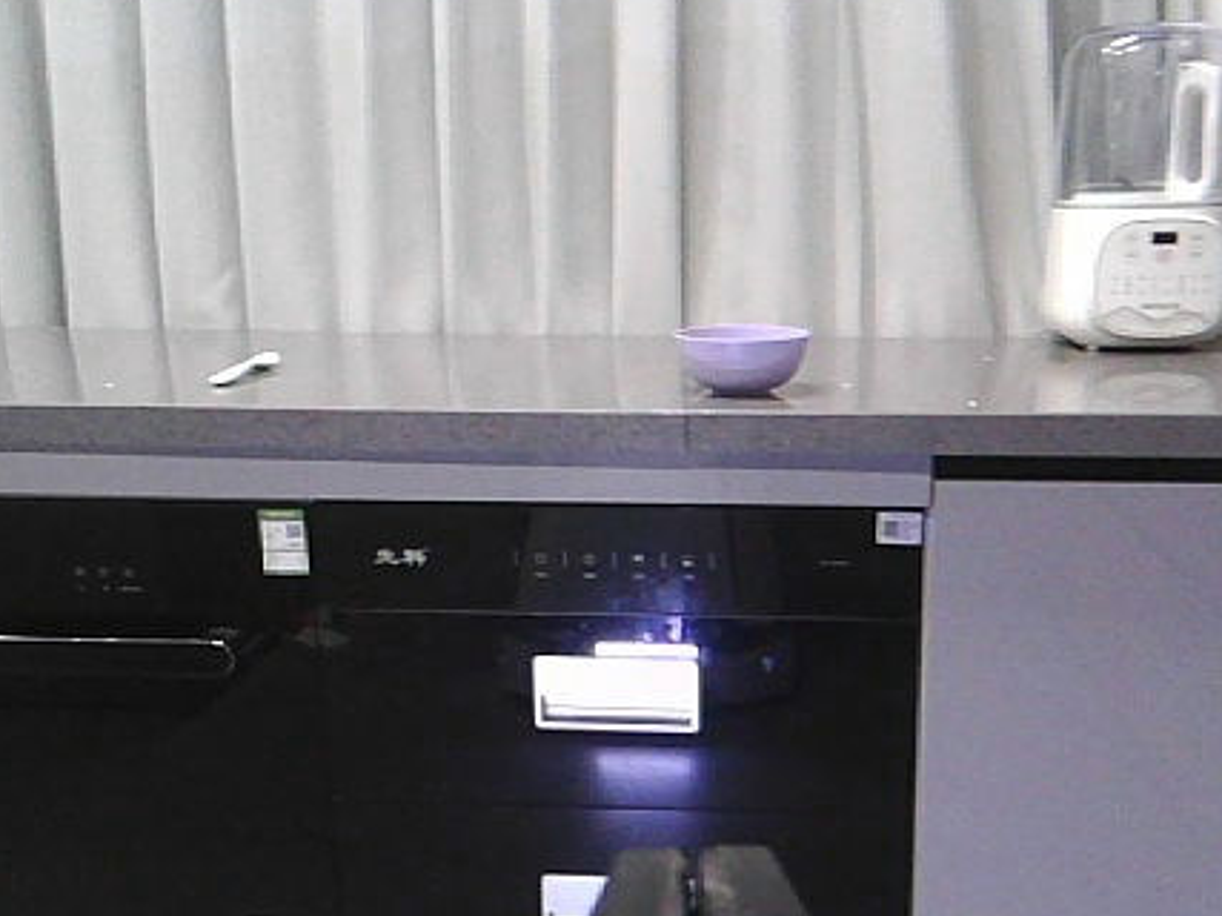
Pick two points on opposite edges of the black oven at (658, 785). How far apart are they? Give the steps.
Real size ≈ 57.6 cm
Edge pixels: (339, 785), (911, 785)
Apparent size = 911 - 339 = 572 px
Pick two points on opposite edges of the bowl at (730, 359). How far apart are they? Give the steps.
Real size ≈ 11.5 cm
Edge pixels: (682, 359), (802, 359)
Apparent size = 802 - 682 = 120 px
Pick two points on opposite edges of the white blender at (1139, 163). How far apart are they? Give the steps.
Real size ≈ 36.3 cm
Edge pixels: (1137, 345), (1142, 28)
Apparent size = sqrt((1142 - 1137)^2 + (345 - 28)^2) = 317 px
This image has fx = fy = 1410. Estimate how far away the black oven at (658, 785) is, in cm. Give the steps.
Depth = focal length * real size / apparent size = 1410 * 57.6 / 572 = 142.0 cm
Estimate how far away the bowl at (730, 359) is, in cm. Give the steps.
Depth = focal length * real size / apparent size = 1410 * 11.5 / 120 = 135.1 cm
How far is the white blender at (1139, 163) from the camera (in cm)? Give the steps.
Depth = focal length * real size / apparent size = 1410 * 36.3 / 317 = 161.5 cm
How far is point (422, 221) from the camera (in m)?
1.91
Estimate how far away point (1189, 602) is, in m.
1.32
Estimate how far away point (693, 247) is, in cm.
188.2
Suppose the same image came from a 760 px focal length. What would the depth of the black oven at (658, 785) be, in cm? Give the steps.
Depth = focal length * real size / apparent size = 760 * 57.6 / 572 = 76.5 cm
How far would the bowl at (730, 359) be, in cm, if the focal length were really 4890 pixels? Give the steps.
Depth = focal length * real size / apparent size = 4890 * 11.5 / 120 = 468.6 cm
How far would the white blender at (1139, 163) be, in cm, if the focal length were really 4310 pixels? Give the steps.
Depth = focal length * real size / apparent size = 4310 * 36.3 / 317 = 493.5 cm
